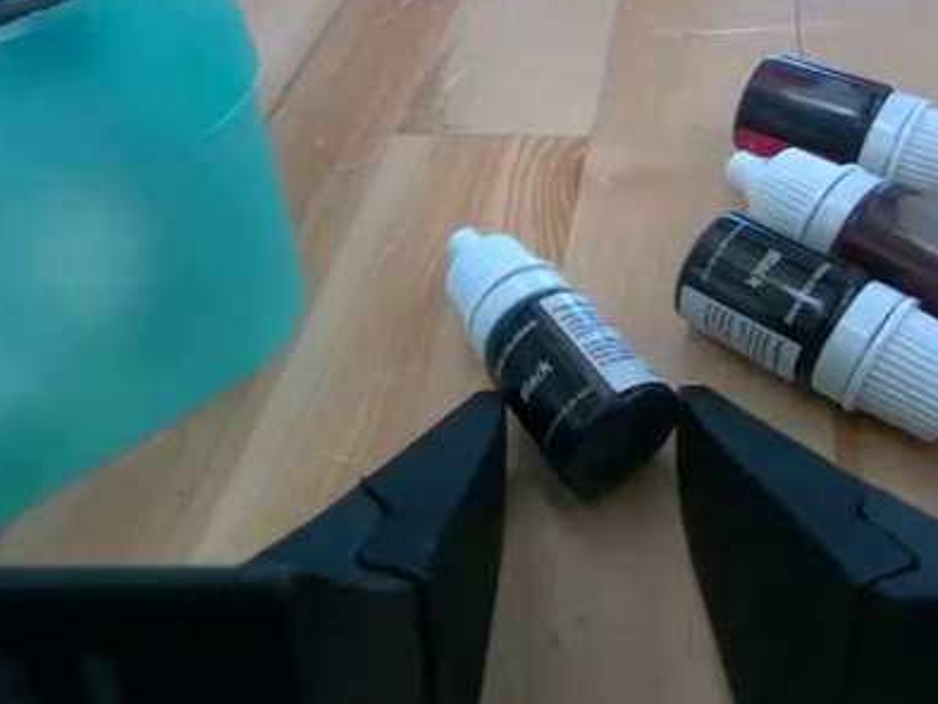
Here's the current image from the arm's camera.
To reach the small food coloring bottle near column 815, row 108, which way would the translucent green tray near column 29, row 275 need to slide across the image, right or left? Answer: right
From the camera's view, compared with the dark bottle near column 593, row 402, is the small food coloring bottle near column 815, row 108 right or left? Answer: right
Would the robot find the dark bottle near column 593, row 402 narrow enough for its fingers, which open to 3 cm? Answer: yes
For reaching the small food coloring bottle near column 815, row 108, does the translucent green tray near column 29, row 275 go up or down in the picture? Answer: up
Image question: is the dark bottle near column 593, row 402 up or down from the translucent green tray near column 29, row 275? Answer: down
